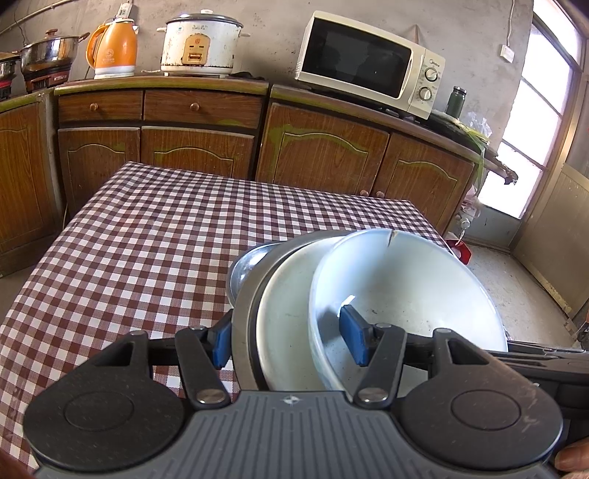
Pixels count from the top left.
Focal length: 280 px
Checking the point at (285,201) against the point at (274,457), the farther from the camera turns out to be the point at (285,201).
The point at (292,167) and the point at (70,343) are 71 centimetres apart.
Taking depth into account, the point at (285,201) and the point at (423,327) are 51 centimetres apart.
